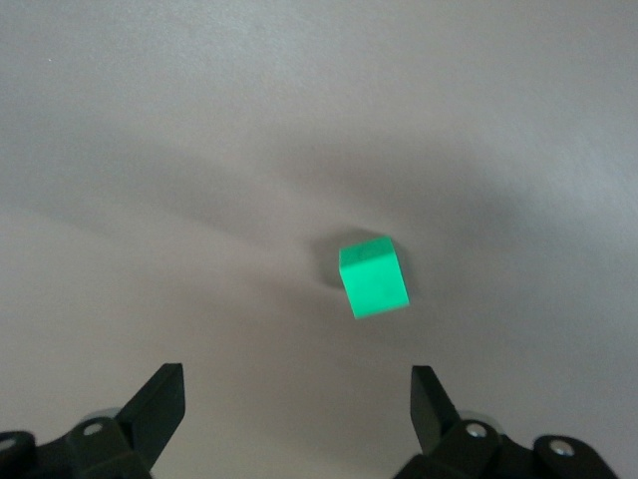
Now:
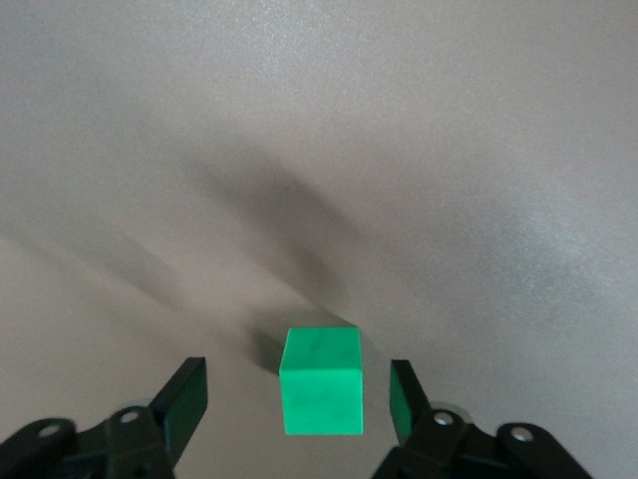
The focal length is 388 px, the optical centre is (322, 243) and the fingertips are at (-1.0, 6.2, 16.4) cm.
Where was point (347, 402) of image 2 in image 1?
[392, 282]
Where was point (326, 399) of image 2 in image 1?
[376, 281]
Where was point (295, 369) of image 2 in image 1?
[350, 265]
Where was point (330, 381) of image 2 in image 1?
[376, 268]
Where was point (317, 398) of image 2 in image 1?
[370, 282]
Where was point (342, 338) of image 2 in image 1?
[379, 243]
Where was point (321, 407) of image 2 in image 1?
[374, 288]
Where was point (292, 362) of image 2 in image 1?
[347, 261]
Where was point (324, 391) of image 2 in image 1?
[374, 277]
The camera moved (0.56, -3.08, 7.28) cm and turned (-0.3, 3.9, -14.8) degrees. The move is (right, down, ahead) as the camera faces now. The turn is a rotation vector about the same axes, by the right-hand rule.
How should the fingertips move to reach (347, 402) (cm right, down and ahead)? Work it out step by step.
Same point in image 1: (392, 282)
Lens distortion: small
Corrected for the turn = (392, 282) rotated by (0.3, -3.9, 14.8) degrees = (353, 293)
Parallax in y = 293 - 402 = -109 px
Pixels from centre = 293 - 243 = 50 px
Depth = (focal length × move down - pixels from centre × move ahead) / parallax = (388 × (-3.08) - 50 × 7.28) / (-109) = (-1195.04 - 364) / (-109) = -1559.04 / (-109) = 14.3 cm
Right of the camera = (x - centre x) × depth / focal length = (347 - 322) × 14.3 / 388 = 0.9 cm
Down from the camera = (y - centre y) × depth / focal length = (402 - 243) × 14.3 / 388 = 5.9 cm
Offset = (right, down, depth) - fingertips = (0.9, 5.9, 14.3) - (-1.0, 6.2, 16.4) = (1.9, -0.3, -2.1) cm
Would closing now pinch that exact spot? yes
